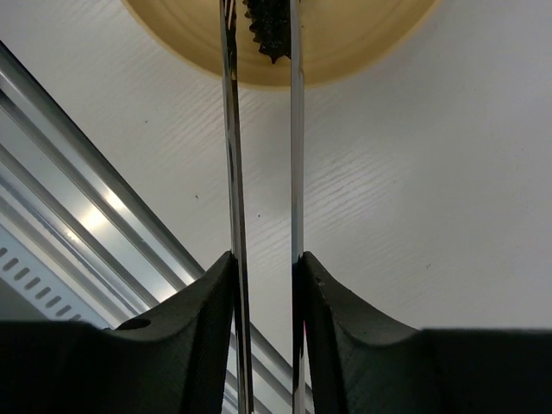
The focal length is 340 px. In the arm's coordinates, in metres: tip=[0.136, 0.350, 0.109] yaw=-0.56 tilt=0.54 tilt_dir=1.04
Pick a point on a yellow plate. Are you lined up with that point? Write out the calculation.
Yellow plate: at (348, 34)
Spot straight below the gripper: (271, 193)
Error right in the image ≈ 0.045 m
Error up in the image ≈ 0.101 m
Image right, in the arm's axes = (cos(yaw), sin(yaw)) = (cos(-0.56), sin(-0.56)) = (0.847, -0.531)
Image up, in the arm's axes = (-sin(yaw), cos(yaw)) = (0.531, 0.847)
Move = error right × image right + error up × image up = 0.045 × (0.847, -0.531) + 0.101 × (0.531, 0.847) = (0.092, 0.062) m
Target = tip + move = (0.136, 0.350) + (0.092, 0.062) = (0.228, 0.412) m
Distance to move = √(0.092² + 0.062²) = 0.111 m
Lined up (within 0.02 m)? 0.111 ≥ 0.02, so no
